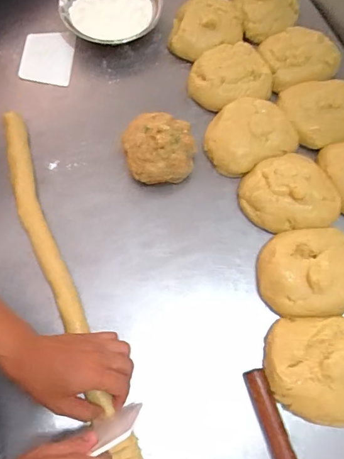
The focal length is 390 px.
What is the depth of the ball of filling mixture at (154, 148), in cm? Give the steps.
Edges: (121, 147), (196, 147)
Actual span: about 12.1 cm
Span in the image = 196 - 121 = 75 px
Distance from the camera = focal length * actual span / span in the image = 390 * 12.1 / 75 = 62.9 cm
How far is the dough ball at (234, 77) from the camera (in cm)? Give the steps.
Edges: (187, 77), (272, 77)
Actual span: about 15.4 cm
Span in the image = 272 - 187 = 85 px
Distance from the camera = focal length * actual span / span in the image = 390 * 15.4 / 85 = 70.7 cm
